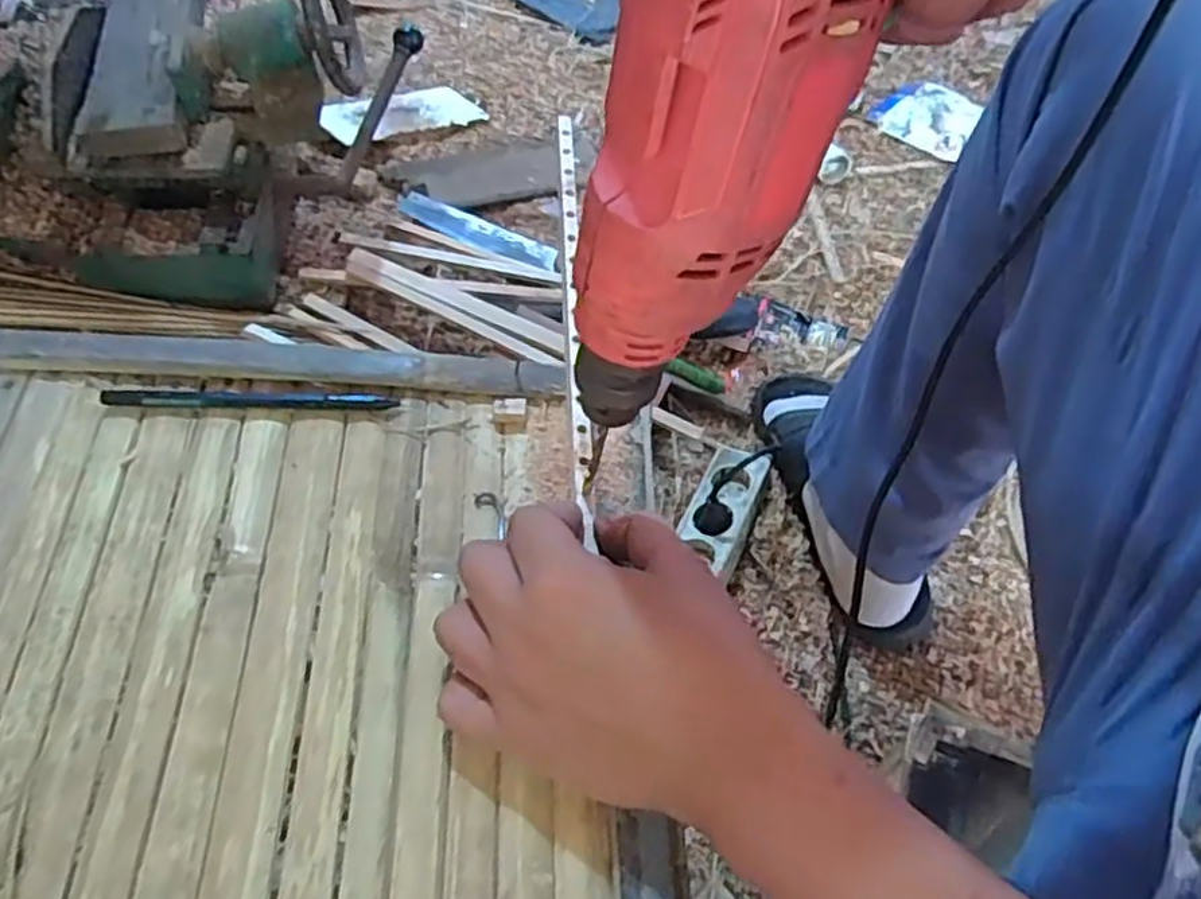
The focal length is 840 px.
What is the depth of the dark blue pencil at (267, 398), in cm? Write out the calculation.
Edge pixels: (100, 398), (399, 402)
Actual size across the line of sight ≈ 14.6 cm
Size in the image = √((399 - 100)² + (402 - 398)²) = 299 px
Distance = focal length × actual size / size in the image = 840 × 14.6 / 299 = 41.0 cm
